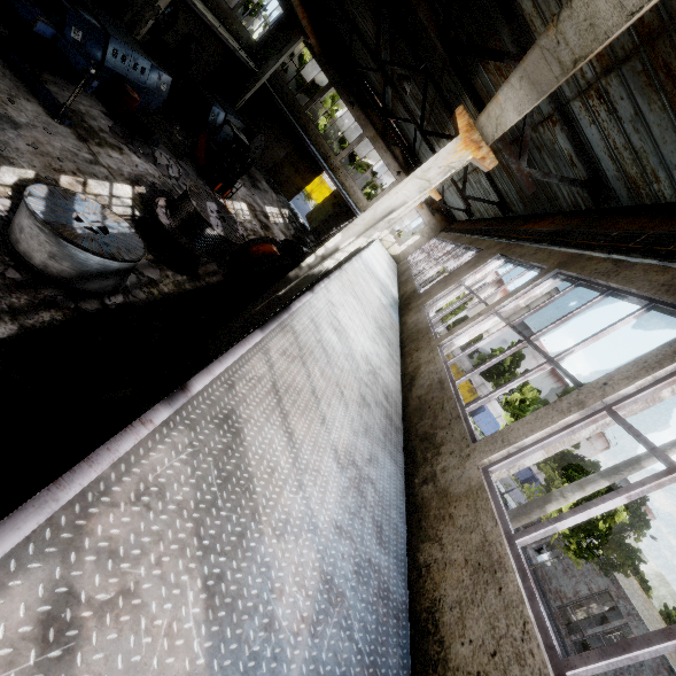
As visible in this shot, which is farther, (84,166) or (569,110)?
(84,166)

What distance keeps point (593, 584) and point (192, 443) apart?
1141 inches

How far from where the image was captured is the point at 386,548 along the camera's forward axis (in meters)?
3.16

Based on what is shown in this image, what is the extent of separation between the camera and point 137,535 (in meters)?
1.57

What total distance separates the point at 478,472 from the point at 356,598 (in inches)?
72.6

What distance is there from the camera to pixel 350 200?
2795 centimetres

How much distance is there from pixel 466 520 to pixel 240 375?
7.86 ft

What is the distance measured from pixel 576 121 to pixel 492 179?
7.12 meters

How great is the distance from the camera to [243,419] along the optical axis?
2613 mm

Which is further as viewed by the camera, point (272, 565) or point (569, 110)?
point (569, 110)

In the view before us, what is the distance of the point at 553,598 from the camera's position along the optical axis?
22224 millimetres

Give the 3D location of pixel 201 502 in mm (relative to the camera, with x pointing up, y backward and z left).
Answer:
(-871, -1929, 722)

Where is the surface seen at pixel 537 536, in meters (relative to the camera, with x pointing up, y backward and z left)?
(-1.57, -2.84, -1.58)

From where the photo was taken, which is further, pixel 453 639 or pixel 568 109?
pixel 568 109

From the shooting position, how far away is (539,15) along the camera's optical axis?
21.1 ft

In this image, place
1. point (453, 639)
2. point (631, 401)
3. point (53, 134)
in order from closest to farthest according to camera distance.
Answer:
1. point (453, 639)
2. point (631, 401)
3. point (53, 134)

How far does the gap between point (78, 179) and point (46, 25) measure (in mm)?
3567

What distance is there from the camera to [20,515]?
29.7 inches

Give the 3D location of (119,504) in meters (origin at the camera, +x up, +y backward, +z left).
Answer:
(-0.73, -1.59, 0.95)

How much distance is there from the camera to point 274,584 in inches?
78.5

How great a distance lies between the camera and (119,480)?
5.43 feet

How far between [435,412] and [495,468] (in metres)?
1.61

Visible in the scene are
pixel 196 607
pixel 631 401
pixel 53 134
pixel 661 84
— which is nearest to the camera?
pixel 196 607
